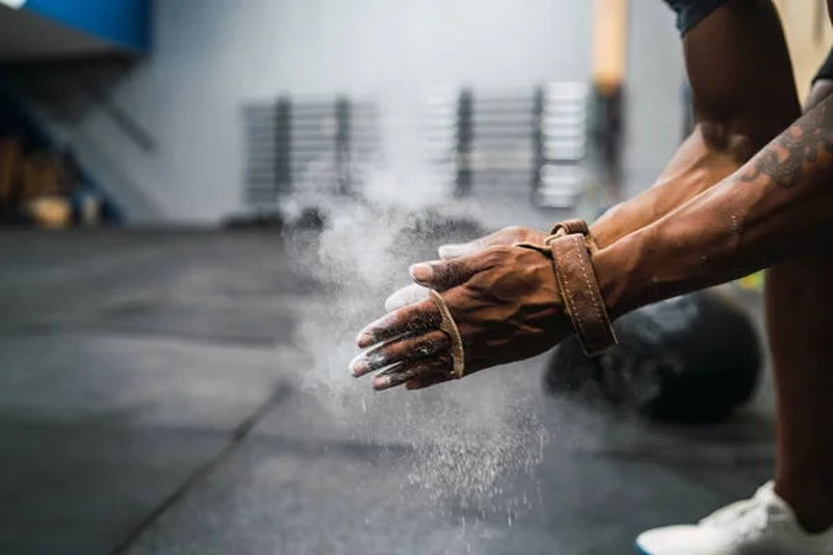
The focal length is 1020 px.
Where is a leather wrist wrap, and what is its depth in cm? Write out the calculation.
Location: (579, 283)
Endpoints: (560, 222), (600, 353)
Apparent span = √((600 - 560)² + (353 - 222)²) = 137 px
True span ≈ 11.4 cm
Distance from the camera = focal length · true span / apparent span = 1020 · 11.4 / 137 = 84.9 cm
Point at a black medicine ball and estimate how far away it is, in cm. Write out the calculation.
Location: (668, 362)
Endpoints: (546, 379), (760, 348)
Apparent span = √((760 - 546)² + (379 - 348)²) = 216 px
True span ≈ 32.8 cm
Distance from the camera = focal length · true span / apparent span = 1020 · 32.8 / 216 = 154.9 cm
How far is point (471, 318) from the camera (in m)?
0.852
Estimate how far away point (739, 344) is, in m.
1.591
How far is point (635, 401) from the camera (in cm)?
156.2
